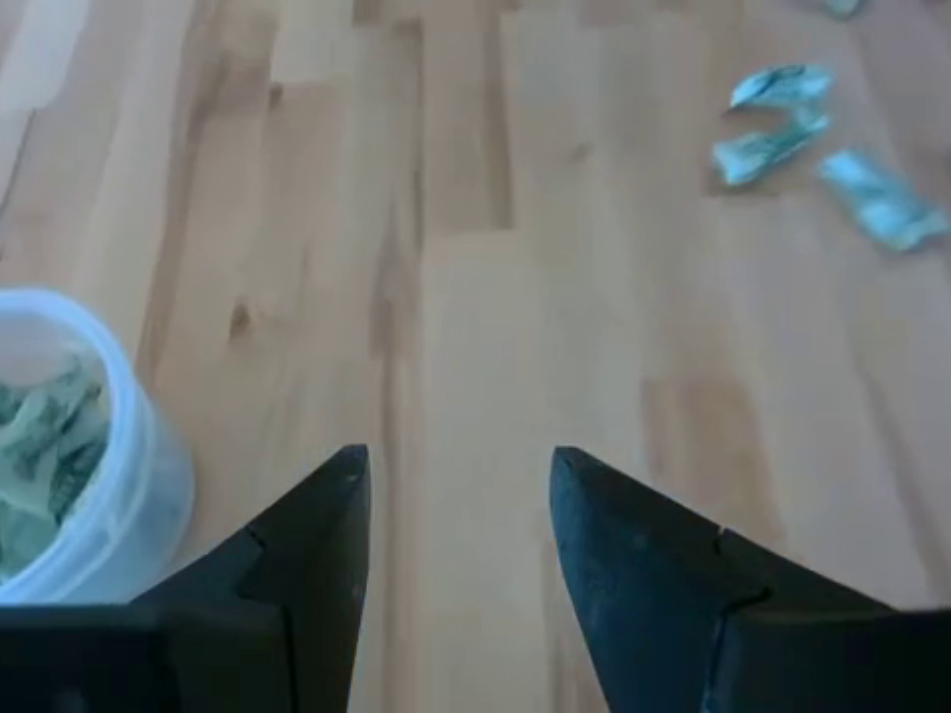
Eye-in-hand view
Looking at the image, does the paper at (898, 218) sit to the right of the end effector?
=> Yes
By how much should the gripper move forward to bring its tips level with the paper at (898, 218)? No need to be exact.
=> 18 centimetres
